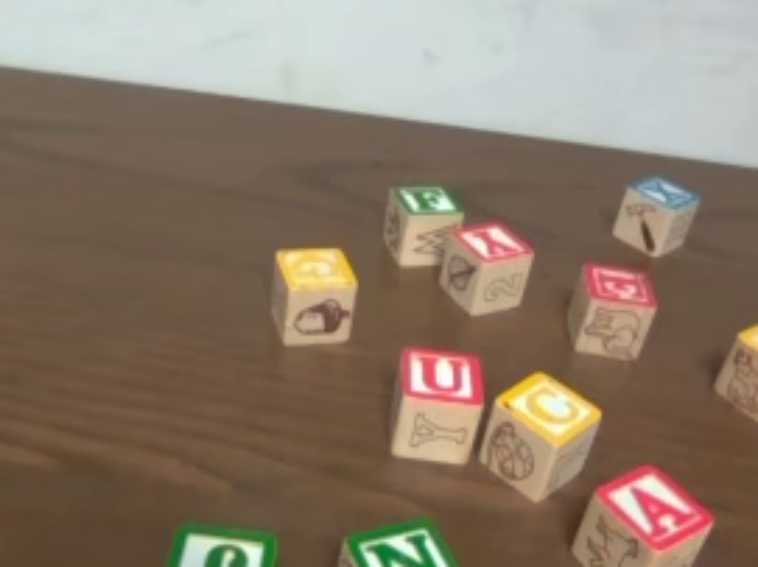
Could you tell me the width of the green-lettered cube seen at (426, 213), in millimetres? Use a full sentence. Side to side, the width of the green-lettered cube seen at (426, 213) is about 37 mm.
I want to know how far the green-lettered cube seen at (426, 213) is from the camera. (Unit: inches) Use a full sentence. The camera sees the green-lettered cube seen at (426, 213) at a depth of 17.3 in.
